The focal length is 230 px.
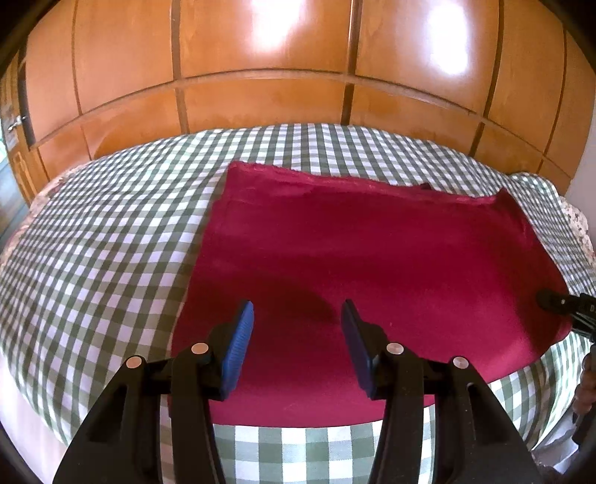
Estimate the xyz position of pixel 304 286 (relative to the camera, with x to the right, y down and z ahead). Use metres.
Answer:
(0.005, 0.026, 0.167)

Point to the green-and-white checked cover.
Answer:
(93,242)

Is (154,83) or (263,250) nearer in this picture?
(263,250)

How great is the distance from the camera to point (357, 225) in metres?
0.213

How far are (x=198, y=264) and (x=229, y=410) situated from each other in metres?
0.117

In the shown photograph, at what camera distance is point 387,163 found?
1.133ft

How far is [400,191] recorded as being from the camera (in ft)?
0.858

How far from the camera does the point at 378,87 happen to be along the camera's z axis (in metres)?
0.387

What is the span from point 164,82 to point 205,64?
4.23 inches

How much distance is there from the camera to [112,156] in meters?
0.383

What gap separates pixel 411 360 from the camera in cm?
6.8

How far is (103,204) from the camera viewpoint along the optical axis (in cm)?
25.5

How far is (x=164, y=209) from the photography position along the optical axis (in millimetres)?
251

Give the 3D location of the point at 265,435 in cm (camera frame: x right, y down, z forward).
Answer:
(-1.9, 11.0, 10.4)

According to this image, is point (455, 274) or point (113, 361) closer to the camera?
point (113, 361)

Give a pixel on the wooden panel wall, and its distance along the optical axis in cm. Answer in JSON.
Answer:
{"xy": [261, 75], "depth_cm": 37.6}

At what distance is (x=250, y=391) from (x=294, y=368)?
3.1 centimetres

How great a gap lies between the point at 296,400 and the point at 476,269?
8.09 inches

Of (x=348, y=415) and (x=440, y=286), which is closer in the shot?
(x=348, y=415)
